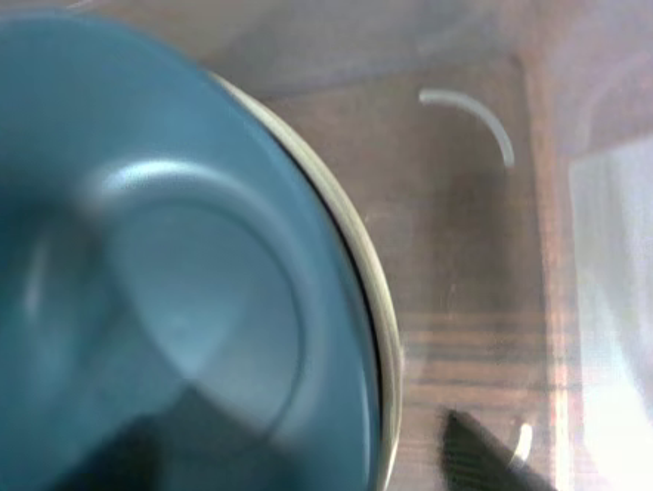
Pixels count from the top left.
Along the approach vector, what's the offset from the TCP to the container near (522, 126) in cm? approx. 9.3 centimetres
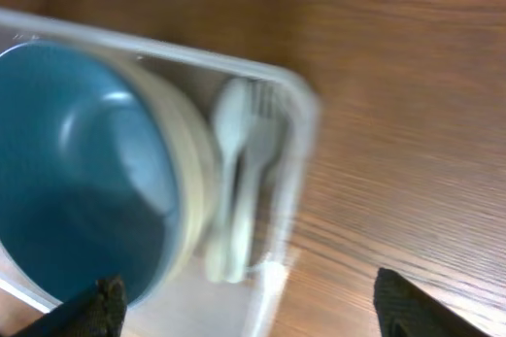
Along the approach vector, what's the offset from the TCP to the container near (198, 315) in cm? approx. 14.3 centimetres
